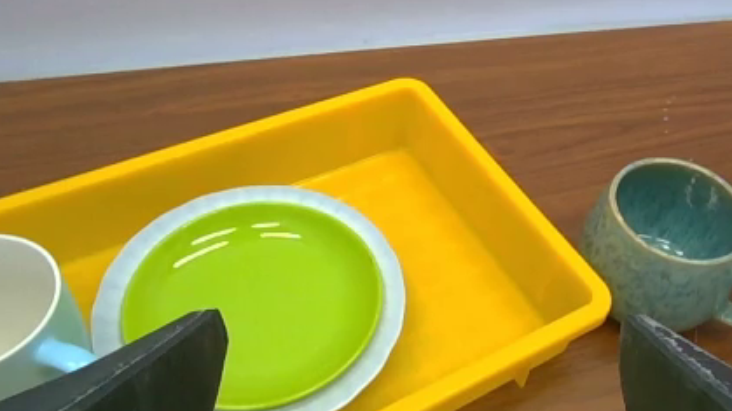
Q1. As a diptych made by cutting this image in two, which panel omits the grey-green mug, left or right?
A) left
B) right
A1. A

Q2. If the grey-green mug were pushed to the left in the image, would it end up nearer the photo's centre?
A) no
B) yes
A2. B

